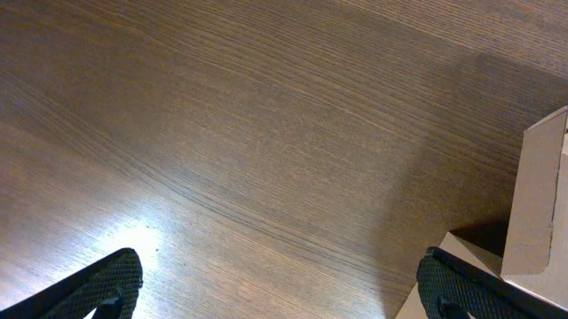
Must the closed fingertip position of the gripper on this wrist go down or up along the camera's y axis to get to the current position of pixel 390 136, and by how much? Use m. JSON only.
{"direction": "up", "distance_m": 0.059}

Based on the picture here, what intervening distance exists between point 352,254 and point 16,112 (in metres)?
0.475

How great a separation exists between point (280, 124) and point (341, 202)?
11.1cm

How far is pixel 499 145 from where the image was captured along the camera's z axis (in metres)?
0.288

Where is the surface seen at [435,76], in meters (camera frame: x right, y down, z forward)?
(0.153, -0.085, 0.291)

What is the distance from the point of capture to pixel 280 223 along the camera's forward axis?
1.109 feet

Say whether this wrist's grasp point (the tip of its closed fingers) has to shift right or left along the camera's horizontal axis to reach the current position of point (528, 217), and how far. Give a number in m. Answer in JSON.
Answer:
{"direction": "right", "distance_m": 0.176}

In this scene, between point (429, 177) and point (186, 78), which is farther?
point (186, 78)

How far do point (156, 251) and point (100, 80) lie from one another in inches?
8.98

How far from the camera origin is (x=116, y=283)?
8.1 centimetres

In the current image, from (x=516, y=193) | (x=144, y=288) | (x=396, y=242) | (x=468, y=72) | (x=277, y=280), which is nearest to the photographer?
(x=516, y=193)

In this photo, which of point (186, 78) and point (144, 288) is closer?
point (186, 78)

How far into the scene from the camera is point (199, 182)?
0.350 meters

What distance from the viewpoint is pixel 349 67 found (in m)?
0.305

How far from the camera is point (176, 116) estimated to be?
0.345 meters

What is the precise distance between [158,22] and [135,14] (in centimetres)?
3.2

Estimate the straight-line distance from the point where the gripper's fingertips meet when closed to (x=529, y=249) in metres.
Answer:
0.196

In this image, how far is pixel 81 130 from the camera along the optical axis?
0.370 metres

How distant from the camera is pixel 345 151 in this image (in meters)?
0.316

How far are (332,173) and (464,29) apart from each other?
0.194m

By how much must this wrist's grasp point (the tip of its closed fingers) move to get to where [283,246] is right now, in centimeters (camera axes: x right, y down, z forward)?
(-0.1, 6.9, 24.6)

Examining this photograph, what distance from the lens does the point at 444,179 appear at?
0.988ft

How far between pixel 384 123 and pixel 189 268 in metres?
0.295

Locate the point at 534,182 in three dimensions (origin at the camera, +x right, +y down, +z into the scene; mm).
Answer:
(187, 17, 213)

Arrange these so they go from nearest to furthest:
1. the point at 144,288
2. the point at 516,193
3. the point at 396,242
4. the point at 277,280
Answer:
the point at 516,193 < the point at 396,242 < the point at 277,280 < the point at 144,288

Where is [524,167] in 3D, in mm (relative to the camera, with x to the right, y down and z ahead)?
(195, 6, 231)

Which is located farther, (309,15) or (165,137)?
(165,137)
